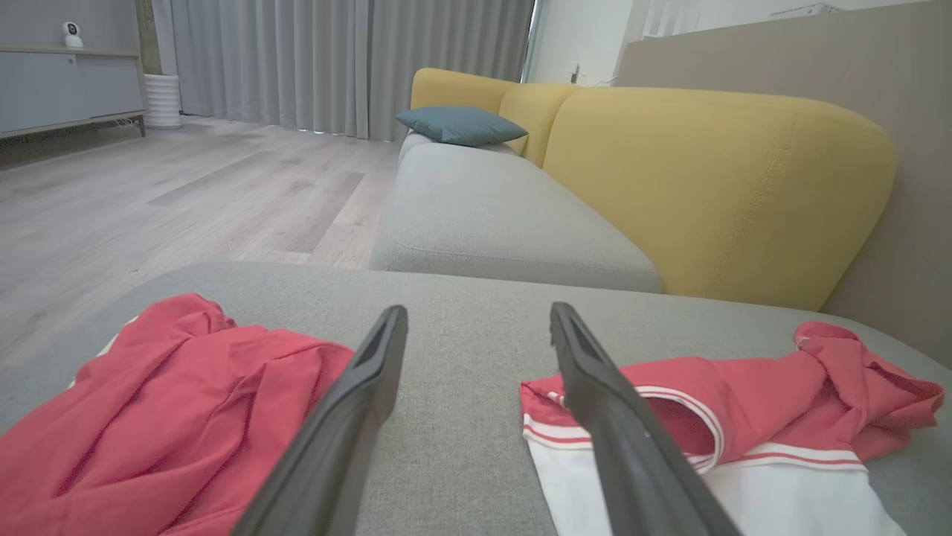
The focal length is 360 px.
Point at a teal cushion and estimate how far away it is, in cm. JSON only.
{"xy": [461, 125], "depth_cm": 160.6}
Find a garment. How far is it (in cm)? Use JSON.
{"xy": [778, 423], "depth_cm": 25.8}
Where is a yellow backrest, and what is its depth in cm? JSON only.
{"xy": [738, 179], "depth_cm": 61.2}
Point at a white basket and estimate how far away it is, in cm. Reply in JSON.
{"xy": [163, 117], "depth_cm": 250.4}
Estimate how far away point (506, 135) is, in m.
1.718
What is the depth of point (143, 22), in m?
2.308
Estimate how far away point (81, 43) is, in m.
2.017
